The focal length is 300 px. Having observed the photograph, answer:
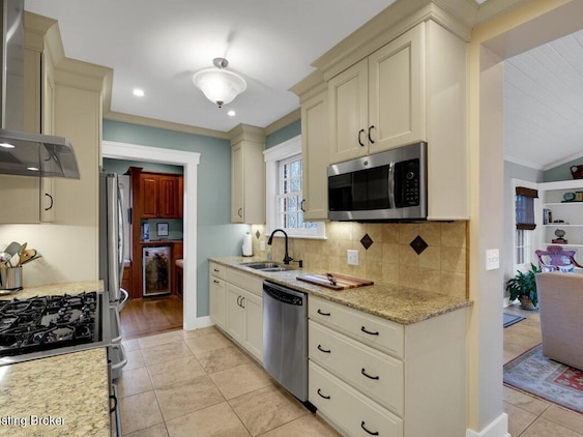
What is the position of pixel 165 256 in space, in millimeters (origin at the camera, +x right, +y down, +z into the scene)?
(-2435, 727, 5692)

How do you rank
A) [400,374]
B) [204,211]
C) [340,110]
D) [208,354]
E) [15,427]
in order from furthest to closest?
[204,211] → [208,354] → [340,110] → [400,374] → [15,427]

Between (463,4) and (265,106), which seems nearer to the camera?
(463,4)

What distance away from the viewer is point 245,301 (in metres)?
3.00

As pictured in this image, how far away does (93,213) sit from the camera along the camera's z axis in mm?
2360

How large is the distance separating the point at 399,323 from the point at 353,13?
1784mm

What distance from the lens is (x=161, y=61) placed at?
2.29m

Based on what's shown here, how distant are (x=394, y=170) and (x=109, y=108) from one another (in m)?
3.00

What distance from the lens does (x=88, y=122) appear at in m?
2.33

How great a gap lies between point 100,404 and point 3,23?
64.2 inches

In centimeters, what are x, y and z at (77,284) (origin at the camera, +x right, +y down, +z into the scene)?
(-163, 50, 222)

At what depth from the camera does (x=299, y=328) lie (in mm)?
2188

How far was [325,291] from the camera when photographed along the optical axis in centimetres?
207

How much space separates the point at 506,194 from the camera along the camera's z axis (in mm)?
5135

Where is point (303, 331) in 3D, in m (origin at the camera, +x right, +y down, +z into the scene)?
(0.09, 0.81, 2.16)

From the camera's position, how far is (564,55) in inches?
106

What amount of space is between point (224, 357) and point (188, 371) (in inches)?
15.3

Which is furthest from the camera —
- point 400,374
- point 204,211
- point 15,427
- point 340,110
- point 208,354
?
point 204,211

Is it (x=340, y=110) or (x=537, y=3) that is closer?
(x=537, y=3)

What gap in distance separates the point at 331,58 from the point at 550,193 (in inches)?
242

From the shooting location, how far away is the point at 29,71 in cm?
176

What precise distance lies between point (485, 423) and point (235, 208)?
318 cm

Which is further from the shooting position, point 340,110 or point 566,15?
point 340,110
